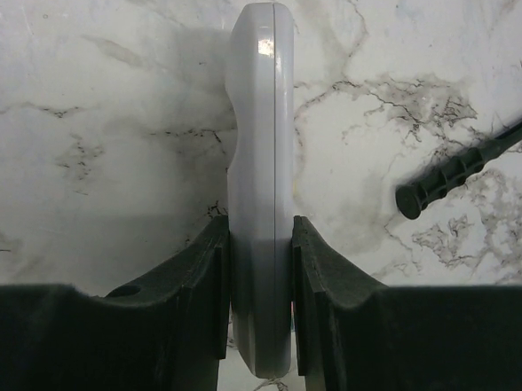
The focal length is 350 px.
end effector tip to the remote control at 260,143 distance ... 5.3 centimeters
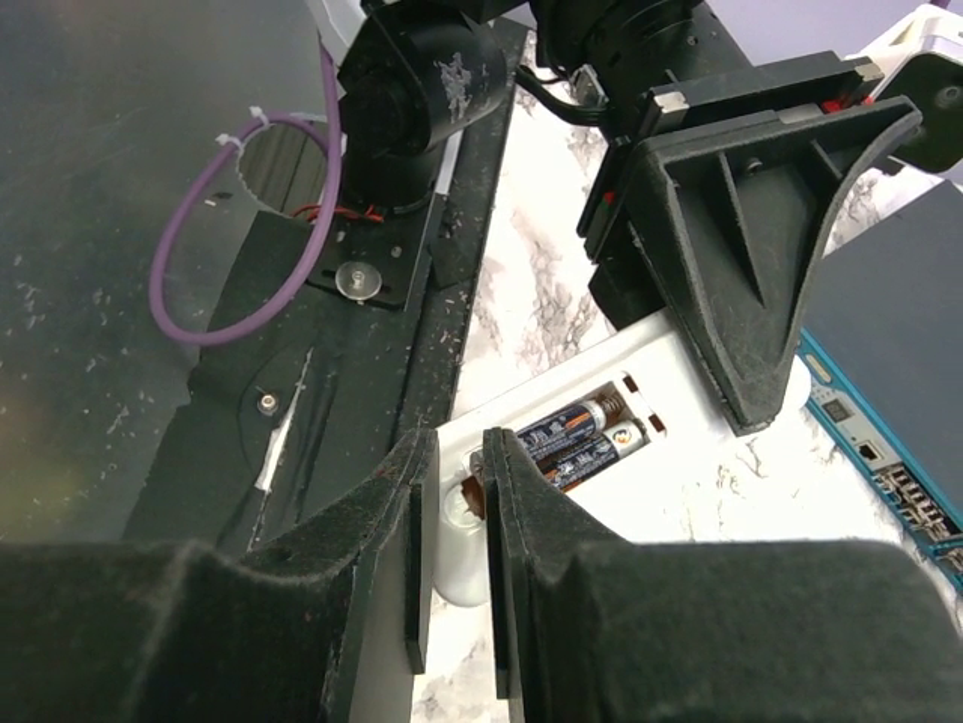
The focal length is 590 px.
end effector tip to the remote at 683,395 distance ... 7.0 centimeters
